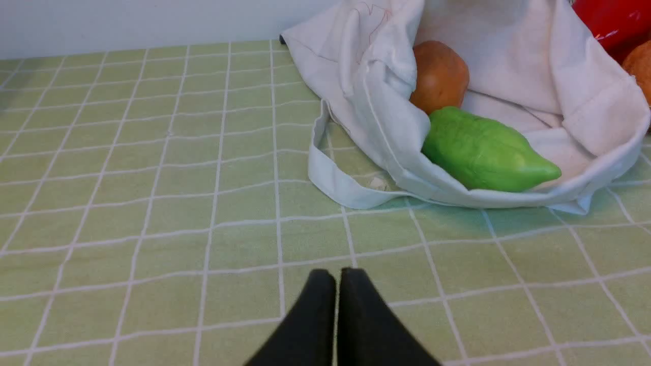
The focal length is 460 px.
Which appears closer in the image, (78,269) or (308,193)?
(78,269)

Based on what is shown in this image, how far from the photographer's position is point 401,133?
0.270m

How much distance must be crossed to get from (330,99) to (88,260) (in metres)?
0.218

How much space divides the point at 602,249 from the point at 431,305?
0.118 m

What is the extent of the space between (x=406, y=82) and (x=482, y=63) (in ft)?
0.438

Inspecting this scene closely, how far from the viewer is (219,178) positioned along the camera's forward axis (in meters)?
0.346

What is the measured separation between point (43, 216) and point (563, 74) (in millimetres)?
384

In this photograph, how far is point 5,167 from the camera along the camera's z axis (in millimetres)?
358

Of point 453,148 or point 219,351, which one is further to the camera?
point 453,148

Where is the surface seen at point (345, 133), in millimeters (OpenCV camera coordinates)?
(15, -46, 380)

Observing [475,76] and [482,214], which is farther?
[475,76]

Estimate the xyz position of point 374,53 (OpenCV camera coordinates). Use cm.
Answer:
(3.0, -8.6, 29.2)

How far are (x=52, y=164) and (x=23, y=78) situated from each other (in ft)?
0.534

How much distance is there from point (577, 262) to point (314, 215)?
6.57 inches

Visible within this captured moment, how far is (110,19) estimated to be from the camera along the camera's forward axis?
474 millimetres

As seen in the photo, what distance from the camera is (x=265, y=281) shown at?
0.905ft

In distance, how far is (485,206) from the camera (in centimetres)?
27.6

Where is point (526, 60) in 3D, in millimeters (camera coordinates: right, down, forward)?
(158, -102, 366)

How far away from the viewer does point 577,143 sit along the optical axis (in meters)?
0.336

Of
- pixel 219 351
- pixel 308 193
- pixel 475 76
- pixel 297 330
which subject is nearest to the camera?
pixel 297 330

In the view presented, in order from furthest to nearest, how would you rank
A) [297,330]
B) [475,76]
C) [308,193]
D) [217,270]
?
[475,76] → [308,193] → [217,270] → [297,330]

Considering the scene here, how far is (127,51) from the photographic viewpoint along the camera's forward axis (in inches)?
19.67

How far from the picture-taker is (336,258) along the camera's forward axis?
0.941 feet
